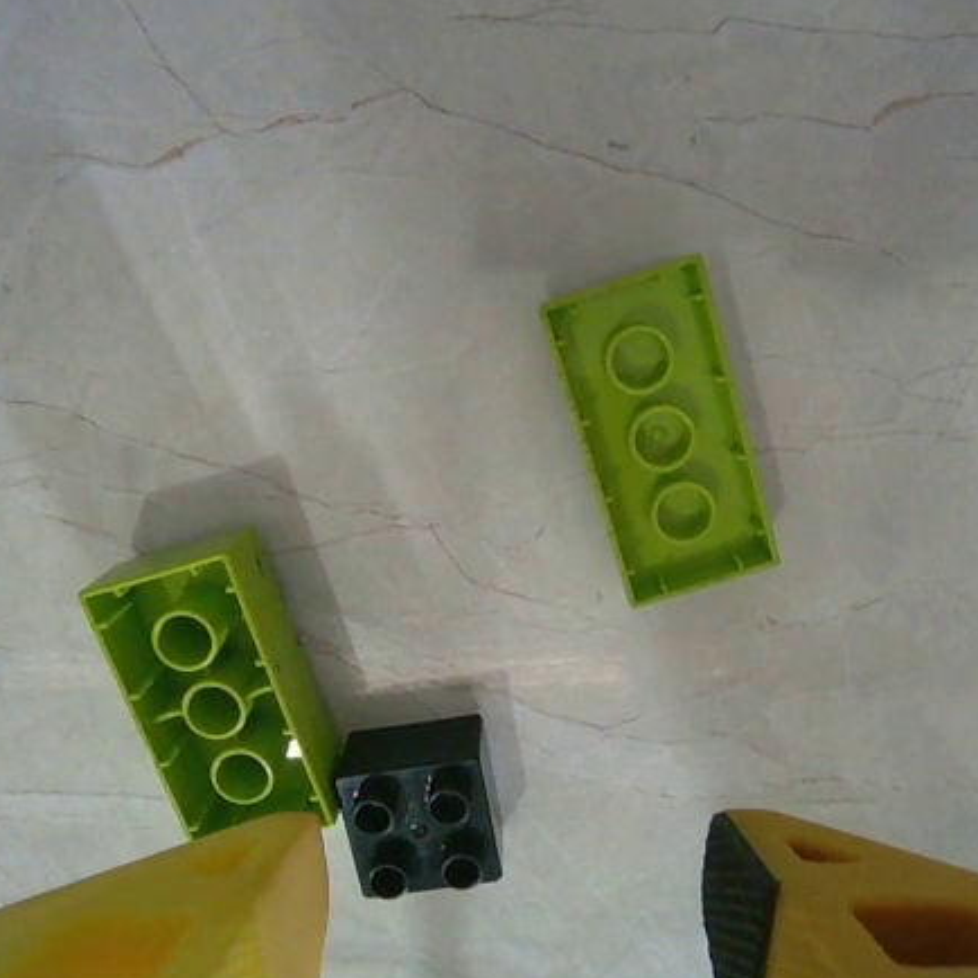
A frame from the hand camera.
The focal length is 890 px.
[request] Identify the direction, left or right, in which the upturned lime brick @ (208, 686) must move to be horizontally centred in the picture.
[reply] right
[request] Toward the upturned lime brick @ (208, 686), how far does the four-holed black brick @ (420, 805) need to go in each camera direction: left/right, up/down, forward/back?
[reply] 0.042 m to the left; 0.028 m up; 0.012 m back
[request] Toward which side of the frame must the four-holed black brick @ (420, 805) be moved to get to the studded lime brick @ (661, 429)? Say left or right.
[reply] right
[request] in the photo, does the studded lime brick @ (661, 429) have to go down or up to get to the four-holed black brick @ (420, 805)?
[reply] down
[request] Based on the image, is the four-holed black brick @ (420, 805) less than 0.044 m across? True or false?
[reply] true
